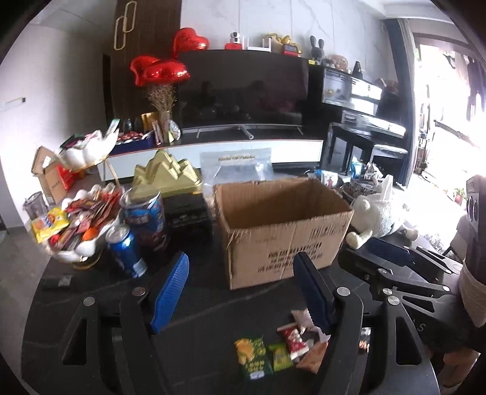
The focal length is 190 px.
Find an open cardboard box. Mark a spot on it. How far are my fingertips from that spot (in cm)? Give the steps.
Where the fingertips would meet: at (240, 255), depth ≈ 13.1 cm
Open cardboard box: at (282, 225), depth ≈ 26.3 cm
Forward = object depth - fingertip depth = 26.3 - 13.1 = 13.2 cm
Right of the fingertips ≈ 6.1 cm
Down from the fingertips ≈ -0.8 cm
Total distance = √(forward² + right² + down²) = √(13.2² + 6.1² + (-0.8)²) = 14.6 cm
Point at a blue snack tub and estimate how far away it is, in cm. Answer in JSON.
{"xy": [146, 219], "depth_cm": 34.9}
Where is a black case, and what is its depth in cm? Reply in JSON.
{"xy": [188, 213], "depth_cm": 42.1}
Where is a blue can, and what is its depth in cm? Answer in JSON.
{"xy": [124, 249], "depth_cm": 29.2}
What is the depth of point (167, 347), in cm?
22.9
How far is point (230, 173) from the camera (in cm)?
51.7
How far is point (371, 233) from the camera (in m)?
0.41
